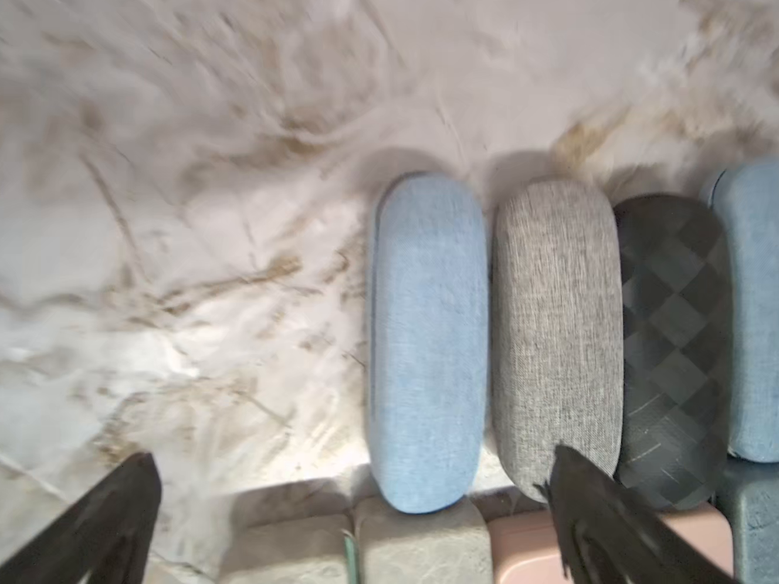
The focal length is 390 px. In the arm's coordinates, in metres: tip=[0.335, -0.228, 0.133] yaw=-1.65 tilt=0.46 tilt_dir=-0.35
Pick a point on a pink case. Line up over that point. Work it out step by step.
Pink case: at (522, 536)
Going straight down, the gripper lands at: (324, 335)
Error right in the picture ~ 0.106 m
Error up in the picture ~ -0.103 m
Picture right, in the arm's axes = (cos(yaw), sin(yaw)) = (cos(-1.65), sin(-1.65)) = (-0.079, -0.997)
Picture up, in the arm's axes = (-sin(yaw), cos(yaw)) = (0.997, -0.079)
Move = error right * picture right + error up * picture up = 0.106 * (-0.079, -0.997) + (-0.103) * (0.997, -0.079) = (-0.111, -0.098) m
Goal = tip + move = (0.335, -0.228) + (-0.111, -0.098) = (0.224, -0.326) m
Distance to move = sqrt((-0.111)**2 + (-0.098)**2) = 0.148 m
Lined up to begin with (within 0.02 m)? 0.148 >= 0.02, so no
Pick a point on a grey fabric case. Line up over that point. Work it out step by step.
Grey fabric case: at (557, 282)
Going straight down, the gripper lands at: (324, 335)
Error right in the picture ~ 0.111 m
Error up in the picture ~ 0.030 m
Picture right, in the arm's axes = (cos(yaw), sin(yaw)) = (cos(-1.65), sin(-1.65)) = (-0.079, -0.997)
Picture up, in the arm's axes = (-sin(yaw), cos(yaw)) = (0.997, -0.079)
Move = error right * picture right + error up * picture up = 0.111 * (-0.079, -0.997) + 0.030 * (0.997, -0.079) = (0.021, -0.113) m
Goal = tip + move = (0.335, -0.228) + (0.021, -0.113) = (0.356, -0.341) m
Distance to move = sqrt(0.021**2 + (-0.113)**2) = 0.115 m
Lined up to begin with (within 0.02 m)? 0.115 >= 0.02, so no
